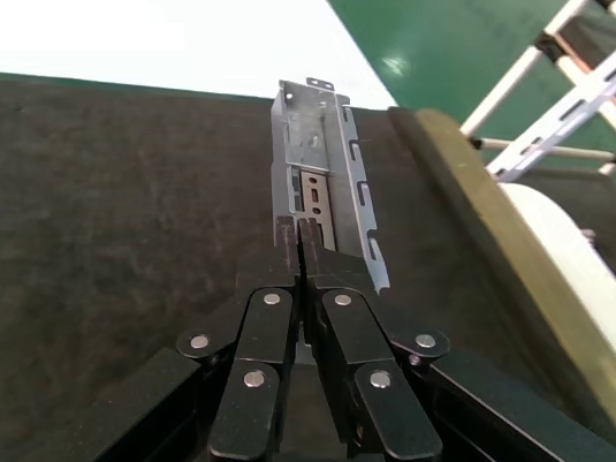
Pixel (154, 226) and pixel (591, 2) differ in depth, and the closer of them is pixel (154, 226).
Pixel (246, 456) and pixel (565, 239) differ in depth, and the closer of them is pixel (246, 456).
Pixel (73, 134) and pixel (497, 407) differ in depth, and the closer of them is pixel (497, 407).
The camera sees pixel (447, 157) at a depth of 392 mm.
